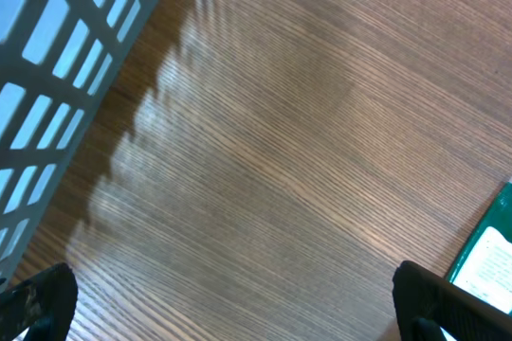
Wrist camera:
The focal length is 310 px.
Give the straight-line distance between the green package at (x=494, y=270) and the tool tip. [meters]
That's about 0.248 m.
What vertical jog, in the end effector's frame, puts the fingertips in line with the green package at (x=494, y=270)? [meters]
Move the gripper 0.101 m down.
